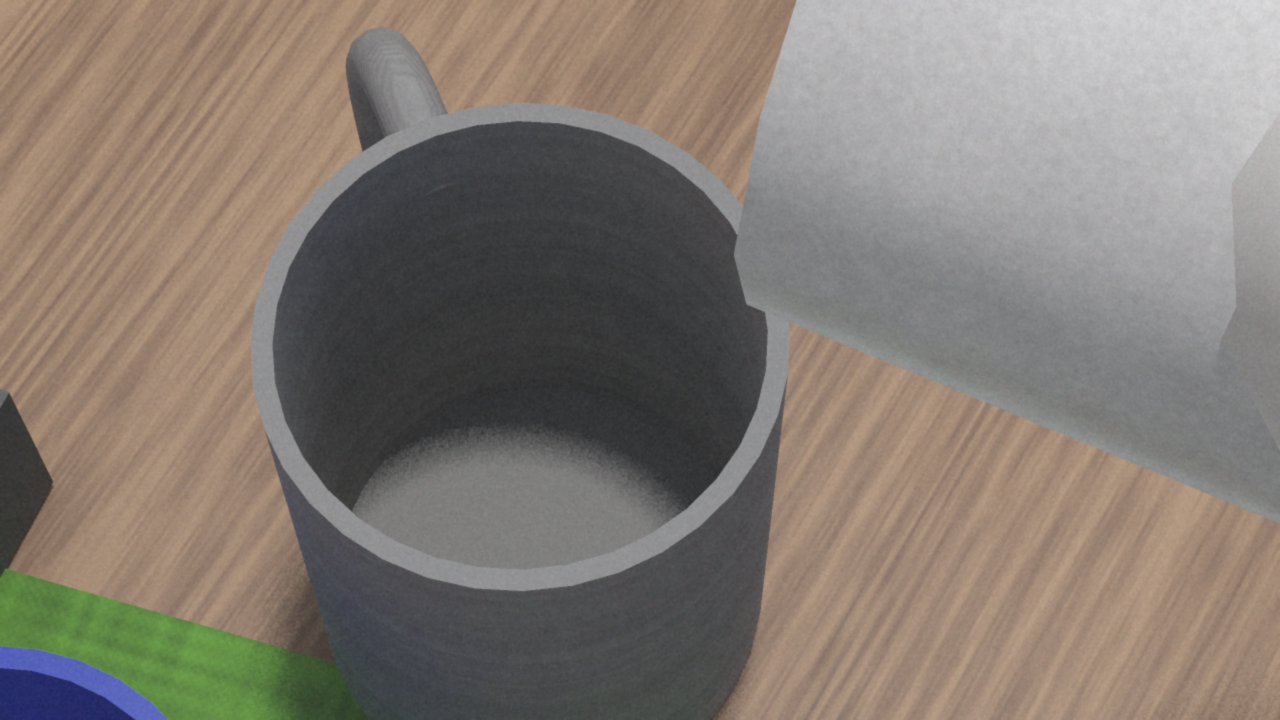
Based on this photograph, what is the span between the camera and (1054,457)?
48.5cm

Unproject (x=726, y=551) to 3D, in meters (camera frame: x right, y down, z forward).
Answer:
(0.012, 0.027, 0.396)

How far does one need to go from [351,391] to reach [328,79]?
0.09 meters

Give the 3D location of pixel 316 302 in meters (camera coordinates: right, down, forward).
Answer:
(-0.047, -0.008, 0.410)

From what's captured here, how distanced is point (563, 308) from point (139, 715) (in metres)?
0.11

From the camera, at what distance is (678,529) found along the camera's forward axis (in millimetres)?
375

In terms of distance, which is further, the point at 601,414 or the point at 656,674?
the point at 601,414

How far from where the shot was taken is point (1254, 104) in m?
0.20

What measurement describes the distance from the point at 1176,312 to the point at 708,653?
9.12 inches

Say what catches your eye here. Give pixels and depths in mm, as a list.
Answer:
- mug (520, 410): 482 mm

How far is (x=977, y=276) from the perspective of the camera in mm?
212

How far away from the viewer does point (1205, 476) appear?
0.23 m

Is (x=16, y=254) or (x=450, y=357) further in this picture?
(x=16, y=254)

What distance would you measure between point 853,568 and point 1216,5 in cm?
28.7

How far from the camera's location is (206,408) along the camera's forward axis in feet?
1.60

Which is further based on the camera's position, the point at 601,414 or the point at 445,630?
the point at 601,414

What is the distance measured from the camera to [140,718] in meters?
0.37

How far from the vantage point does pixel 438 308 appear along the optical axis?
1.467ft
